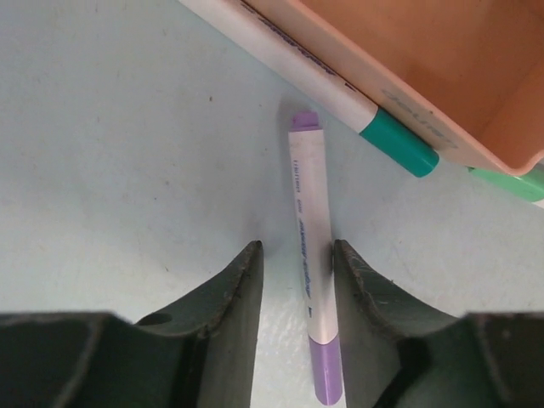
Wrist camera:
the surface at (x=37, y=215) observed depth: 156 millimetres
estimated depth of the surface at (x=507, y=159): 108 millimetres
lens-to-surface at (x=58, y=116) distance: 147 millimetres
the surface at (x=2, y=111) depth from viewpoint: 148 millimetres
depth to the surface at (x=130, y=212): 153 millimetres
